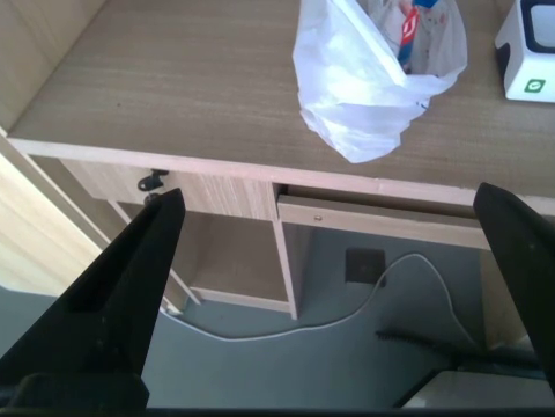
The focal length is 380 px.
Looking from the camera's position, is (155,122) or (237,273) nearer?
(155,122)

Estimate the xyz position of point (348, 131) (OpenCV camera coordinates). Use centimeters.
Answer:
(6.6, -7.1, 35.3)

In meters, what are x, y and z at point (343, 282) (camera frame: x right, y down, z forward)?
(0.189, 0.211, 1.068)

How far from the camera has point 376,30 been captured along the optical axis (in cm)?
31.5

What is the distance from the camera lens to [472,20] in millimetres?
533

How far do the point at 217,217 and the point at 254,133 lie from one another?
25.95 inches

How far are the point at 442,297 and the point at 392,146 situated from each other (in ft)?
2.61

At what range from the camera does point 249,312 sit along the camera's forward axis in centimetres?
104.5

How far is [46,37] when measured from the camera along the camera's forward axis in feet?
1.64

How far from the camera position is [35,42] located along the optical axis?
1.587 feet

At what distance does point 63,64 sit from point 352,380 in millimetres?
886

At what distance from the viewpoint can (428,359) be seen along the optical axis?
3.082ft

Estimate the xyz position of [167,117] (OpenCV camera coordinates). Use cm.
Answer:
(-13.1, -10.7, 45.6)

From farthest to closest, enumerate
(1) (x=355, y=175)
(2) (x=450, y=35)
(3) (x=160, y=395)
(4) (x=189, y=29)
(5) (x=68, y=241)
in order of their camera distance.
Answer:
(3) (x=160, y=395)
(5) (x=68, y=241)
(4) (x=189, y=29)
(2) (x=450, y=35)
(1) (x=355, y=175)

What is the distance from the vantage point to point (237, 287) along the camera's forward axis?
956 millimetres

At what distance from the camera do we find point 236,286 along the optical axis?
958 mm

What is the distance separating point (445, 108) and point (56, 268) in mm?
840

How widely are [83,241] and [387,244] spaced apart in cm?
81.5

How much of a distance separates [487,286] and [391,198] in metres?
0.68

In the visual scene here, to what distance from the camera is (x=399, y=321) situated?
997 millimetres

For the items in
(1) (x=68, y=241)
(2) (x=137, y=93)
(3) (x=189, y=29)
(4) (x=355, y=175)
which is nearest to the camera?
(4) (x=355, y=175)

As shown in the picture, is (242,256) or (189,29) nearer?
(189,29)

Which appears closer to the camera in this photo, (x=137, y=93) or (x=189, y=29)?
(x=137, y=93)
